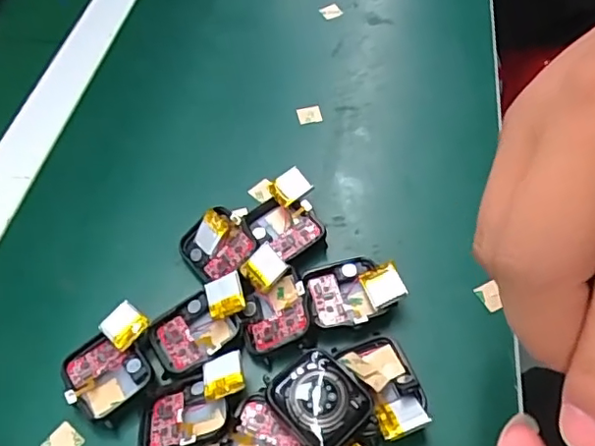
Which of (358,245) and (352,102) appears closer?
(358,245)

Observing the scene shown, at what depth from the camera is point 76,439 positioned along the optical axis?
266 mm

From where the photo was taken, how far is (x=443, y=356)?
286mm

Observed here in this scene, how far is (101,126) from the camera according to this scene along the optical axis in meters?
0.399

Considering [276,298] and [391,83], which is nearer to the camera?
[276,298]

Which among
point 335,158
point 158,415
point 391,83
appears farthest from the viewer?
point 391,83

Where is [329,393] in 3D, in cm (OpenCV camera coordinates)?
(1.4, 7.5, 25.0)

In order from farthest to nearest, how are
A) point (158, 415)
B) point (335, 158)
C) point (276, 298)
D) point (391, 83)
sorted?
1. point (391, 83)
2. point (335, 158)
3. point (276, 298)
4. point (158, 415)

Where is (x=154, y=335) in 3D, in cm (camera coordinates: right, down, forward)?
(-7.4, 5.8, 28.9)

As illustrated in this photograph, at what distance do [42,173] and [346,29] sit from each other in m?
0.249

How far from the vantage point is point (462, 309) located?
0.296 metres

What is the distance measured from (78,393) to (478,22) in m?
0.384

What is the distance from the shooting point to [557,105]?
14.3 cm

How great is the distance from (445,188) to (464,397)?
0.129 metres

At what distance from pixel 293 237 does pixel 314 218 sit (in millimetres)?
17

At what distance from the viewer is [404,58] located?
16.51 inches

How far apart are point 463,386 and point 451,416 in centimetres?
1.7

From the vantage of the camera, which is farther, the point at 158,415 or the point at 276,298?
the point at 276,298

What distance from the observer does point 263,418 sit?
259 mm

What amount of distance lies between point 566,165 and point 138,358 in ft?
0.709

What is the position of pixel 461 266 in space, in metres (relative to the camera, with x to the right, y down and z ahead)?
(0.090, 0.024, 0.310)

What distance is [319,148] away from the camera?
0.369 m

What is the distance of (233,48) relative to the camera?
0.468 meters
